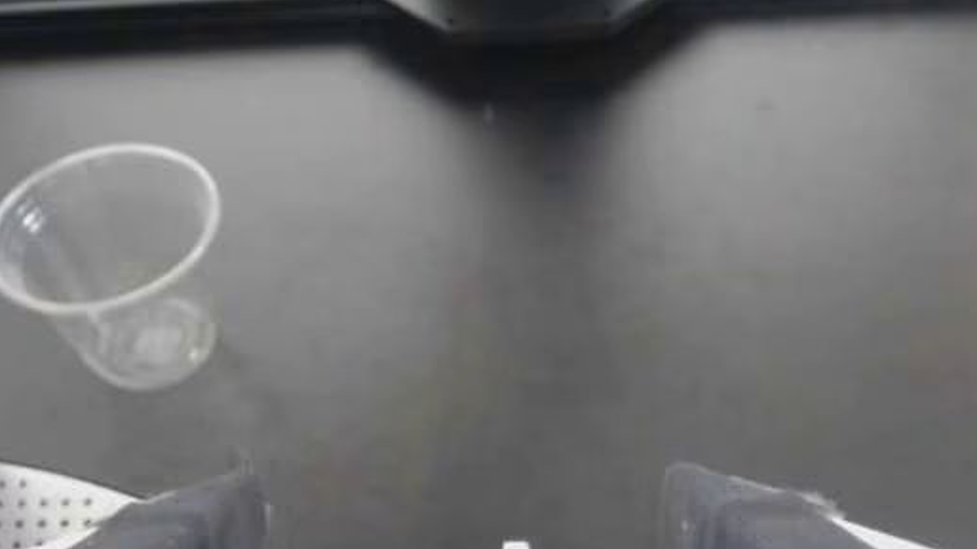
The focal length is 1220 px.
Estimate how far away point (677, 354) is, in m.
0.496
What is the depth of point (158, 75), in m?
0.633
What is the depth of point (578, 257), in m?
0.532
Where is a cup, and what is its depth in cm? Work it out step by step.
Position in the image: (109, 255)
Opposite edges: (96, 375), (104, 146)
Apparent span = sqrt((104 - 96)^2 + (375 - 146)^2) = 229 px
Actual span: about 9.4 cm
Depth = focal length * actual span / apparent span = 1220 * 9.4 / 229 = 50.1 cm
